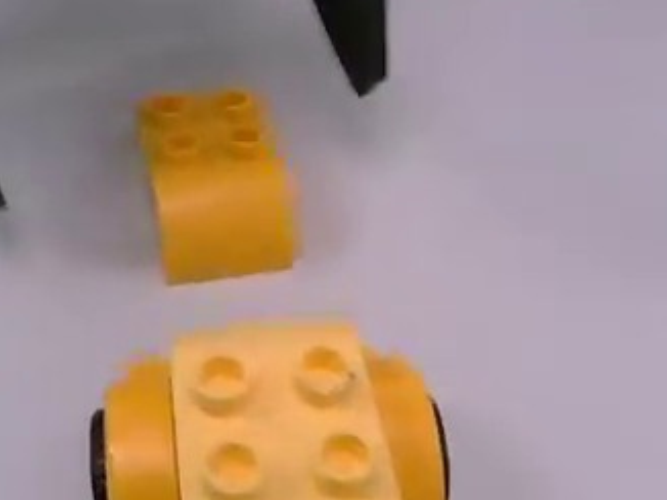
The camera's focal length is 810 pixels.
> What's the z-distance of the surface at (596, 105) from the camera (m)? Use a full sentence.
The distance from the camera to the surface at (596, 105) is 0.263 meters.
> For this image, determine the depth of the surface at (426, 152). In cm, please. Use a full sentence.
From where the picture was taken, the surface at (426, 152) is about 23.9 centimeters away.
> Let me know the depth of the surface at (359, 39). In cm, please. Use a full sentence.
The surface at (359, 39) sits 20.1 centimeters from the camera.
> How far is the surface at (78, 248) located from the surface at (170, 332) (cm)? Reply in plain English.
Straight-line distance, the surface at (78, 248) to the surface at (170, 332): 3.7 centimeters.
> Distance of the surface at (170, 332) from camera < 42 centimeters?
yes
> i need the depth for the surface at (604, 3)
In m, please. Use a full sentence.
Looking through the camera, the surface at (604, 3) is about 0.312 meters away.
